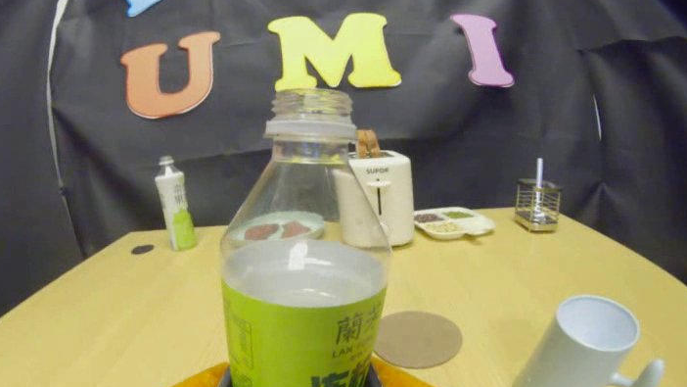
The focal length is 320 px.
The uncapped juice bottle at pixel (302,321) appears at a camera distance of 8.6 cm.
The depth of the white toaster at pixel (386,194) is 48.2 cm.
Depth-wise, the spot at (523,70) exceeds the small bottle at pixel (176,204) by 26.3 cm.
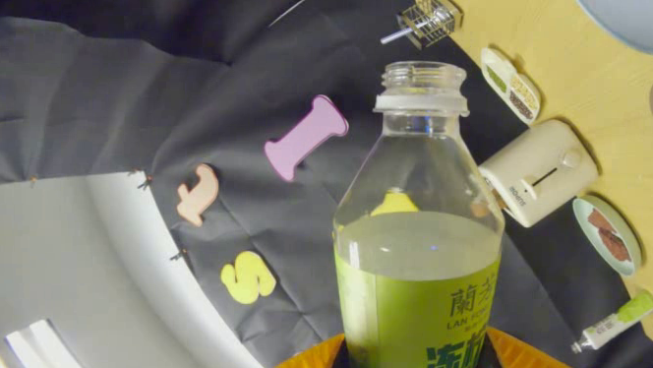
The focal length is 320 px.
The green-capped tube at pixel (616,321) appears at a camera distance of 35.8 cm.
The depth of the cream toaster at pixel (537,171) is 41.6 cm.
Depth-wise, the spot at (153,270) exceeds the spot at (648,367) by 103.0 cm.
